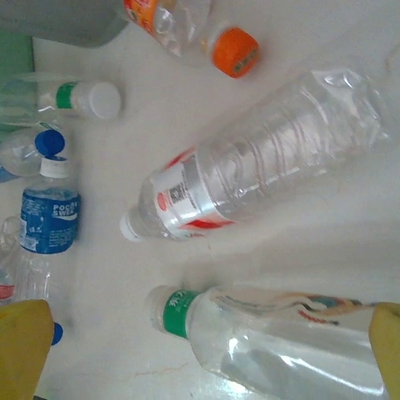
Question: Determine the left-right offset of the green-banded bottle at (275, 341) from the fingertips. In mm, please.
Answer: right by 39 millimeters

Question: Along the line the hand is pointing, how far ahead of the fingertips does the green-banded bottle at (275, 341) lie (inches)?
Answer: 2.6 inches

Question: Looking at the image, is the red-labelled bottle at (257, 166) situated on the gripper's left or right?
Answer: right

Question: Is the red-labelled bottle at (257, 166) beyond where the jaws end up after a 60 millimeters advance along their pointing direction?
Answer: yes

